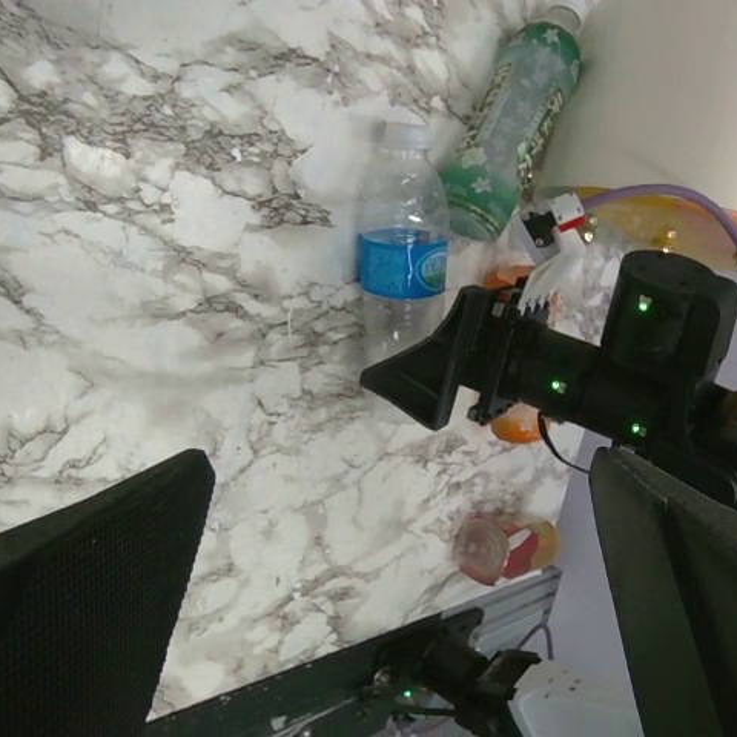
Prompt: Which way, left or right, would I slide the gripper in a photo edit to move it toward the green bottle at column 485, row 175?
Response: right

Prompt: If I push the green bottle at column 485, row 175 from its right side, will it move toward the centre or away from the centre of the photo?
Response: toward the centre

